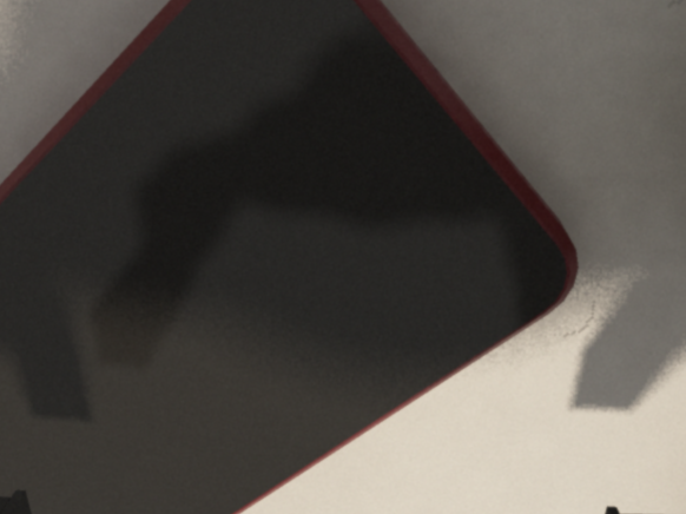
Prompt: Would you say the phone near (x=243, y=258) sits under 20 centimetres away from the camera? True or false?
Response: True

